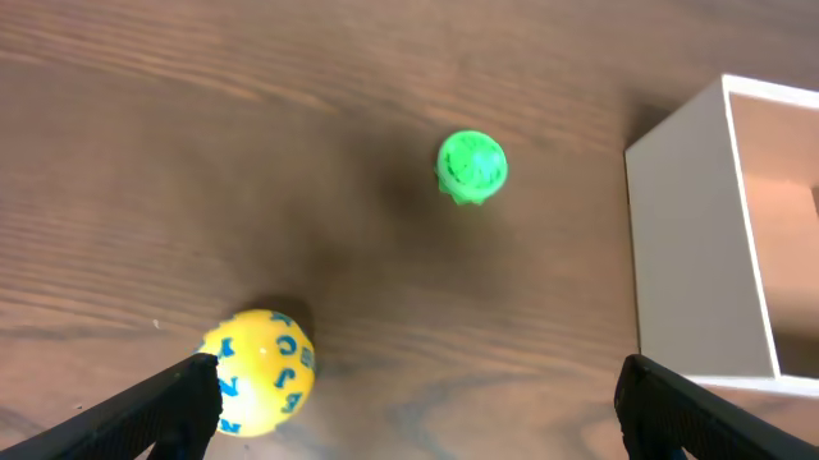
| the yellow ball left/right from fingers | left 2.9 in |
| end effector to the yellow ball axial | 3.2 in |
